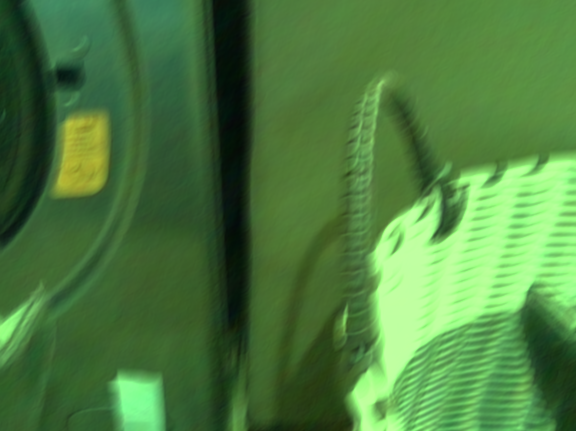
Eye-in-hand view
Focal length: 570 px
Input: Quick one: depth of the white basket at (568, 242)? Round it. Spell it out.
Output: thirty-eight centimetres
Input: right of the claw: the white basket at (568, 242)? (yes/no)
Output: yes
